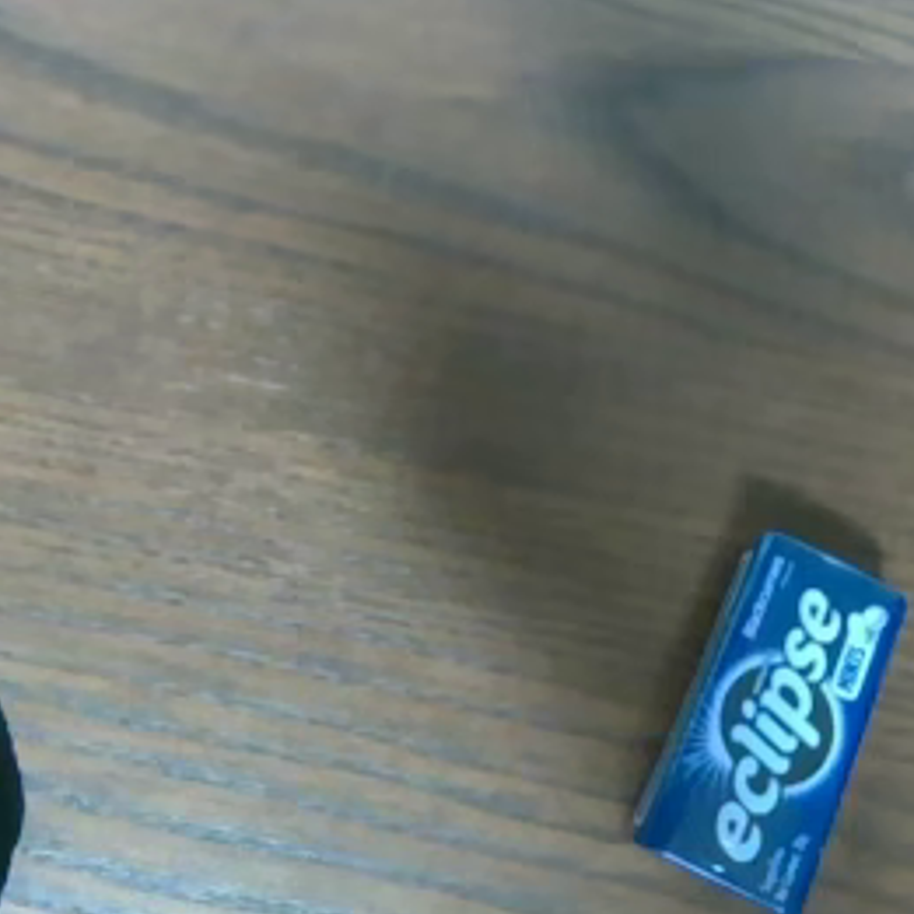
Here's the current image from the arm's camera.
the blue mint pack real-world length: 7.5 centimetres
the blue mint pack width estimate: 3.9 centimetres
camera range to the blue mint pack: 25.2 centimetres
